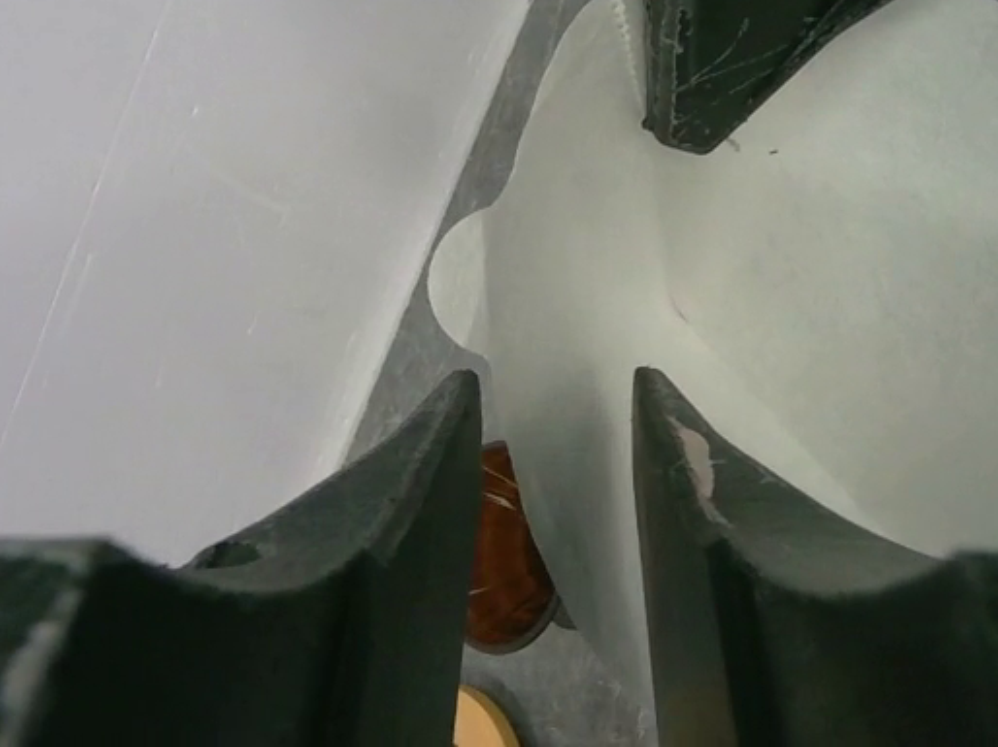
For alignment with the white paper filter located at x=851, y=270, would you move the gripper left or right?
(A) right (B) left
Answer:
A
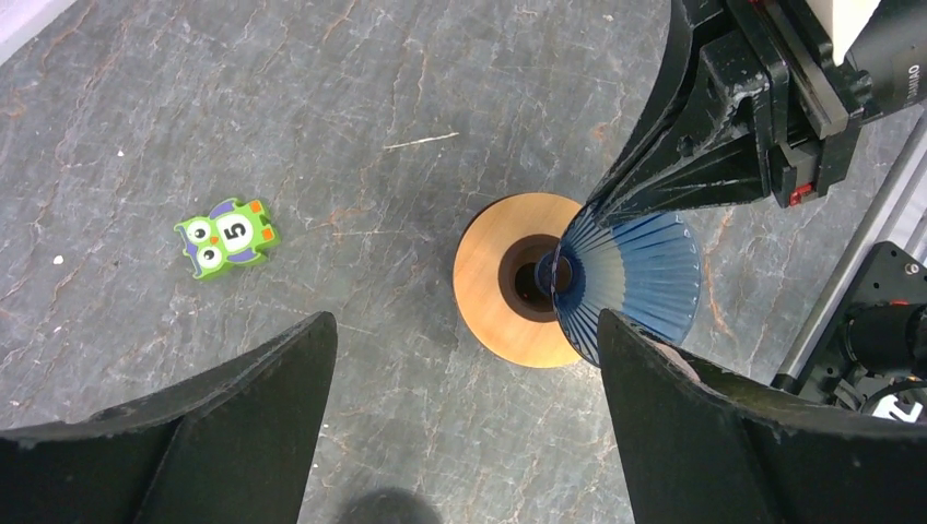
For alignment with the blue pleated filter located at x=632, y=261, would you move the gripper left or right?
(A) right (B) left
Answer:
A
